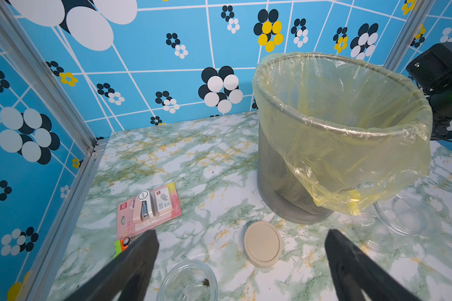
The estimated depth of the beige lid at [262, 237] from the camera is 37.4 centimetres.
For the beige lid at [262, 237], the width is 7.9 centimetres.
